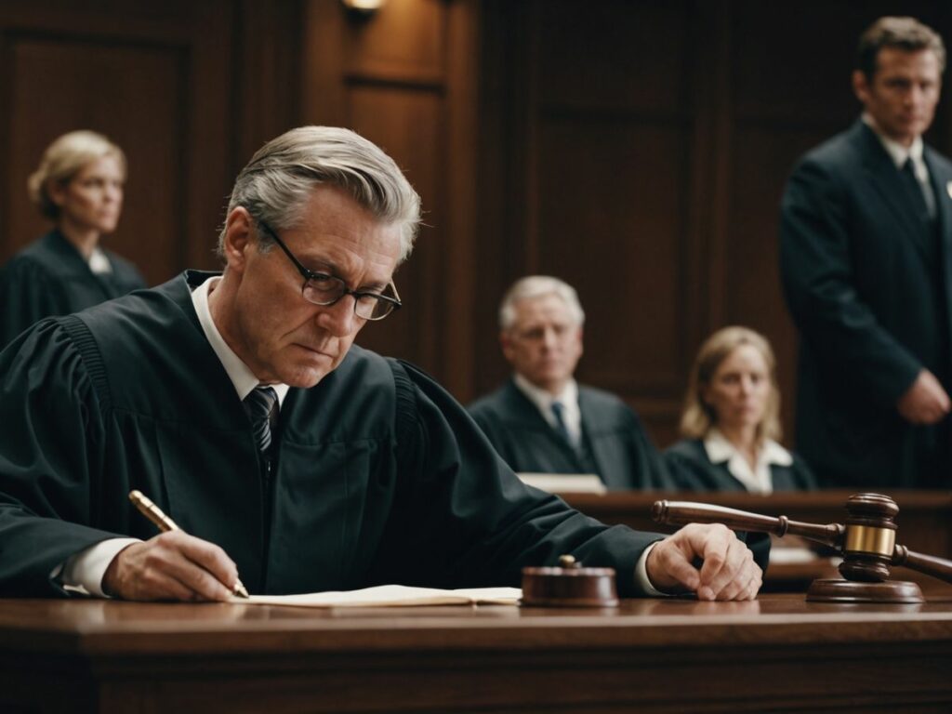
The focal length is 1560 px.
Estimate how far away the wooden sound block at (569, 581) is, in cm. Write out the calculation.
Opposite edges: (521, 581), (615, 581)
Physical size ≈ 12.9 cm
Size in the image = 615 − 521 = 94 px
Distance from the camera = focal length × physical size / size in the image = 1560 × 12.9 / 94 = 214.1 cm
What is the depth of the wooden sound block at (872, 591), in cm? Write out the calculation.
Opposite edges: (808, 589), (922, 594)
Physical size ≈ 17.9 cm
Size in the image = √((922 − 808)² + (594 − 589)²) = 114 px
Distance from the camera = focal length × physical size / size in the image = 1560 × 17.9 / 114 = 244.9 cm
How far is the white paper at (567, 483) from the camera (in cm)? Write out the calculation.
Opposite edges: (524, 483), (604, 485)
Physical size ≈ 28.7 cm
Size in the image = √((604 − 524)² + (485 − 483)²) = 80 px
Distance from the camera = focal length × physical size / size in the image = 1560 × 28.7 / 80 = 559.6 cm
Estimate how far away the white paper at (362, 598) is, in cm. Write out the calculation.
Opposite edges: (239, 598), (522, 598)
Physical size ≈ 39.3 cm
Size in the image = 522 − 239 = 283 px
Distance from the camera = focal length × physical size / size in the image = 1560 × 39.3 / 283 = 216.6 cm
